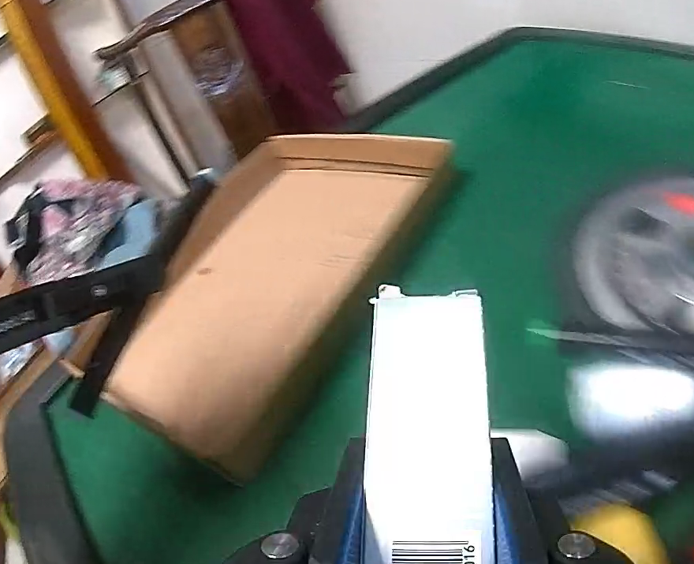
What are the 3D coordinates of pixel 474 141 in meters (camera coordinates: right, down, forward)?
(0.119, -0.138, 0.451)

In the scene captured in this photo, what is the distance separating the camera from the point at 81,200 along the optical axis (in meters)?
1.39

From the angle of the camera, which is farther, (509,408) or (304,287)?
(304,287)

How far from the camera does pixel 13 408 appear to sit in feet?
1.32

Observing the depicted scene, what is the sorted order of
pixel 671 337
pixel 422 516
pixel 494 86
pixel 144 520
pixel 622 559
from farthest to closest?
pixel 494 86 > pixel 144 520 > pixel 671 337 > pixel 422 516 > pixel 622 559

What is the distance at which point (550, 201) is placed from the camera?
0.34 metres

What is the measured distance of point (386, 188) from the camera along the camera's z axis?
16.16 inches

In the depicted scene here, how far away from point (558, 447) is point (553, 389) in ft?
0.12

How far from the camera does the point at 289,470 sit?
25.4 centimetres

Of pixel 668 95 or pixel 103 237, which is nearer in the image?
pixel 668 95

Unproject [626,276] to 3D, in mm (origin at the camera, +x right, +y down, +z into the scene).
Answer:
(170, -7, 266)

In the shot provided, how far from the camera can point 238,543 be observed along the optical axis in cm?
23.1

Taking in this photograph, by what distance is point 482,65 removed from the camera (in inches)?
24.28

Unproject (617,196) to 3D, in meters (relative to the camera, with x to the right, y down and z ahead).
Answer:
(0.199, -0.069, 0.323)

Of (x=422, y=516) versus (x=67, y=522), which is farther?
(x=67, y=522)

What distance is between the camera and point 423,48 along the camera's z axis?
1.63 m

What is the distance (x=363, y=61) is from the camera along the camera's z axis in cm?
187.8

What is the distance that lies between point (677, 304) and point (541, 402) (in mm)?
105

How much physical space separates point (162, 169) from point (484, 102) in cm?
171.8

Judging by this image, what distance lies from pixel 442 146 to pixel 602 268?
16.3 centimetres

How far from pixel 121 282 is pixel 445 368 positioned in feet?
0.53

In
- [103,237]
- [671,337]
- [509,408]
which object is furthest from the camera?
[103,237]

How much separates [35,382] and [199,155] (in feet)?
5.28
